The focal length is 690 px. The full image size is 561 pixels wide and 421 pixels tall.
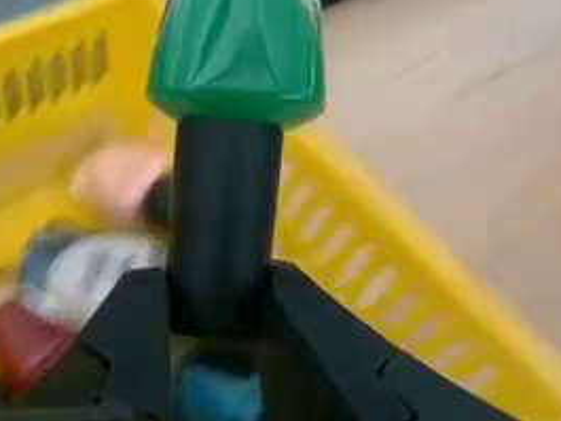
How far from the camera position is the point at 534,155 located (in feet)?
0.87

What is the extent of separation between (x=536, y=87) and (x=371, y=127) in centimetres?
7.5

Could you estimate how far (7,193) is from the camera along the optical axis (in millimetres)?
196

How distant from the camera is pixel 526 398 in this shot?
0.15m

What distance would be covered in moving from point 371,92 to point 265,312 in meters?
0.19

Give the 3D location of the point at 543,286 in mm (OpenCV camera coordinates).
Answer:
(79, 23, 231)

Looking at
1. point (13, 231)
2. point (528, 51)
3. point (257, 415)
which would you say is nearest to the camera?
point (257, 415)

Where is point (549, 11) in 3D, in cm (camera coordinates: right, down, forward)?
(11.5, -8.8, 31.9)

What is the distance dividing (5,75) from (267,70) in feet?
0.33

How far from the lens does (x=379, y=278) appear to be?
0.17 meters

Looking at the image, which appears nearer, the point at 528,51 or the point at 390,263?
the point at 390,263

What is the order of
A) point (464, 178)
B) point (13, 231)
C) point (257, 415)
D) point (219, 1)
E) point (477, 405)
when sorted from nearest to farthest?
point (477, 405)
point (219, 1)
point (257, 415)
point (13, 231)
point (464, 178)

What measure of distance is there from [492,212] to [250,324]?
0.532ft

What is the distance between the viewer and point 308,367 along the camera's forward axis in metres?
0.08

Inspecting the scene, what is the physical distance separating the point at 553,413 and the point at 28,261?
0.12 m

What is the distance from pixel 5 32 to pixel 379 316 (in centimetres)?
11.7

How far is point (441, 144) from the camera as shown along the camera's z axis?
25.8cm

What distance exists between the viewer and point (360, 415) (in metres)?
0.07

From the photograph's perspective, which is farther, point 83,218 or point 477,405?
point 83,218

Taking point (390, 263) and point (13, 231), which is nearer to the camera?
point (390, 263)

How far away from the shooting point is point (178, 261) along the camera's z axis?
0.330 feet

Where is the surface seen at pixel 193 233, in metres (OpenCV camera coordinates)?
(-0.013, 0.003, 0.100)

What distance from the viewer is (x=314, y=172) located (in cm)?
16.7
